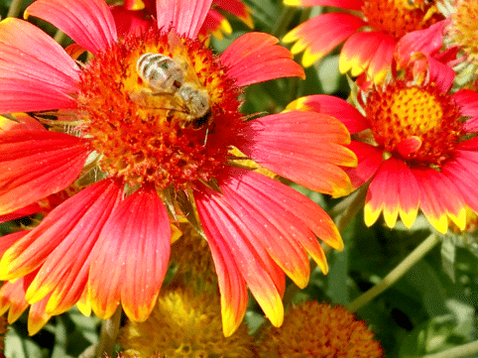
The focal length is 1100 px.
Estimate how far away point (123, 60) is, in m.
0.172
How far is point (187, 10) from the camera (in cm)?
18.7
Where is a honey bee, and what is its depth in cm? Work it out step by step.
Position in the image: (173, 86)
Edge pixels: (139, 59), (209, 115)
Apparent size = √((209 − 139)² + (115 − 59)²) = 90 px
True size ≈ 1.4 cm
Distance = focal length × true size / apparent size = 1100 × 1.4 / 90 = 17.1 cm
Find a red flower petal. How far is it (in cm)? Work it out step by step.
Position in the image: (235, 263)
Edge pixels: (203, 187), (277, 326)
Apparent size = √((277 − 203)² + (326 − 187)²) = 157 px
True size ≈ 2.3 cm
Distance = focal length × true size / apparent size = 1100 × 2.3 / 157 = 16.1 cm
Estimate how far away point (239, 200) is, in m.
0.167
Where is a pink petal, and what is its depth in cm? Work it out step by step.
Position in the image: (131, 256)
Edge pixels: (110, 315), (152, 187)
Apparent size = √((152 − 110)² + (315 − 187)²) = 135 px
True size ≈ 1.9 cm
Distance = focal length × true size / apparent size = 1100 × 1.9 / 135 = 15.5 cm
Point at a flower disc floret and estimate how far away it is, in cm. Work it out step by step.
Position in the image: (159, 116)
Edge pixels: (81, 76), (236, 146)
Apparent size = √((236 − 81)² + (146 − 76)²) = 170 px
True size ≈ 2.6 cm
Distance = focal length × true size / apparent size = 1100 × 2.6 / 170 = 16.8 cm
